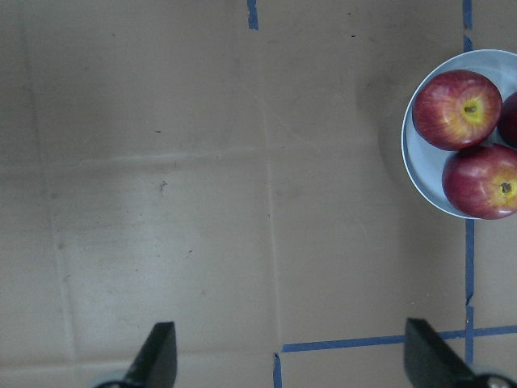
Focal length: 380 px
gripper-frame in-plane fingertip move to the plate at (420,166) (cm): 16 to the right, 6 up
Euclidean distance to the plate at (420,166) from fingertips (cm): 32
